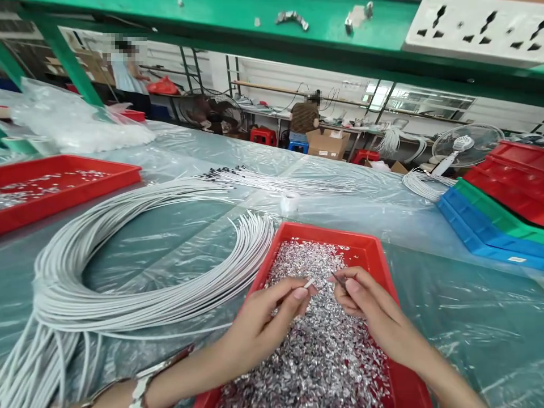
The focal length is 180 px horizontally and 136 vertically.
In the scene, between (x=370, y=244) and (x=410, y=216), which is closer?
(x=370, y=244)

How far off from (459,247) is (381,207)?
0.282 meters

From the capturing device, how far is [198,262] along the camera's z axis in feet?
1.331

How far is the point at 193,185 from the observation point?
0.663 metres

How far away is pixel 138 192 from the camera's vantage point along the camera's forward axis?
0.574m

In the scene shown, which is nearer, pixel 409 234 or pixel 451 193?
pixel 409 234

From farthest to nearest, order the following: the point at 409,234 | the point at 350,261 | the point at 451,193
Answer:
the point at 451,193
the point at 409,234
the point at 350,261

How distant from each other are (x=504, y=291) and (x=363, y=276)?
1.608ft

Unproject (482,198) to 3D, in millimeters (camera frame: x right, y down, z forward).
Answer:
(636, -24, 416)

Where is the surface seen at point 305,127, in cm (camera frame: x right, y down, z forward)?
(44.2, -131.2, 226.0)

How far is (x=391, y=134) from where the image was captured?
1973 millimetres

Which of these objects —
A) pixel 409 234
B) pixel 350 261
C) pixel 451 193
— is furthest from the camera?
pixel 451 193

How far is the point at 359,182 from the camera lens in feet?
2.554

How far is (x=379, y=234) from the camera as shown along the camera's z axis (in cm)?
47.3

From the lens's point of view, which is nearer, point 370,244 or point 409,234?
point 370,244

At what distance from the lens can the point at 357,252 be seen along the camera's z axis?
413 mm

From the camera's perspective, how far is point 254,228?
48.0 cm

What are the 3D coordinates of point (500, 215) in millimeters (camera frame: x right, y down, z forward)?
(603, 41, 351)

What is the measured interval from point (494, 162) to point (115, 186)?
1191 millimetres

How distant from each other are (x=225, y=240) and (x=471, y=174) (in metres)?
0.856

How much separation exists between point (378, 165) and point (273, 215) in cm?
145.0

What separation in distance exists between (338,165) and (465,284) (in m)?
0.829

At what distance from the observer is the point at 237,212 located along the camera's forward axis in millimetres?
563
